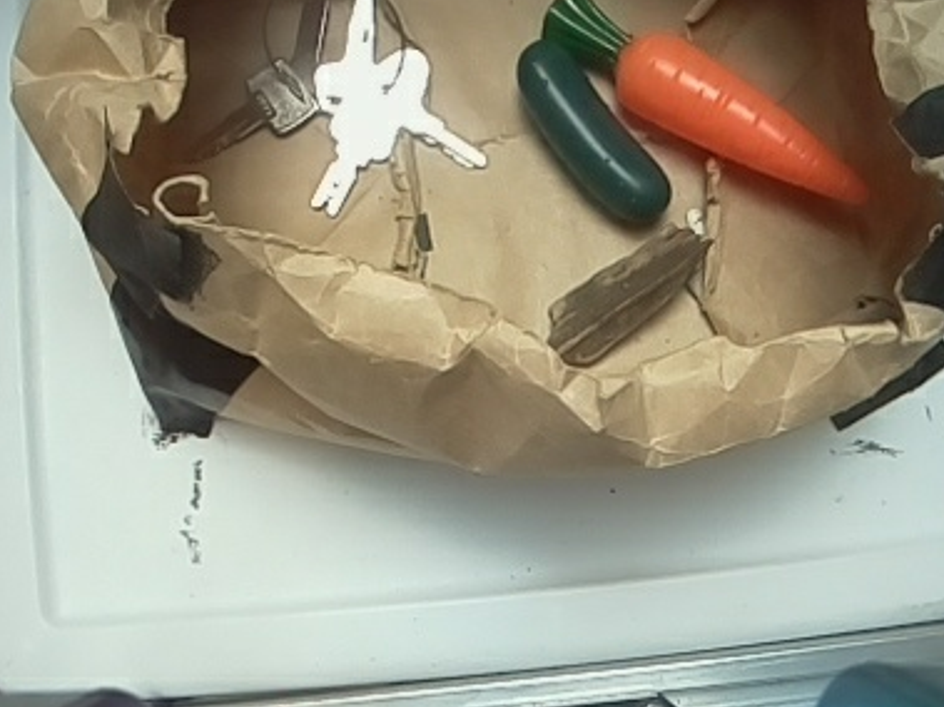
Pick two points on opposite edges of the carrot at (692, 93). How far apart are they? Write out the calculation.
True size ~ 12.5 cm
Edge pixels: (543, 19), (860, 177)
Size in pixels = sqrt((860 - 543)**2 + (177 - 19)**2) = 354 px
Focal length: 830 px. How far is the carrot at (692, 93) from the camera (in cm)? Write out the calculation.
Depth = focal length * true size / size in pixels = 830 * 12.5 / 354 = 29.3 cm
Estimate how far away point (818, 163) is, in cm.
27.4
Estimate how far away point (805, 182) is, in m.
0.28
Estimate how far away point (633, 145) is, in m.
0.28
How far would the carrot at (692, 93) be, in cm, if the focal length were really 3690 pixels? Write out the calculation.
Depth = focal length * true size / size in pixels = 3690 * 12.5 / 354 = 130.3 cm
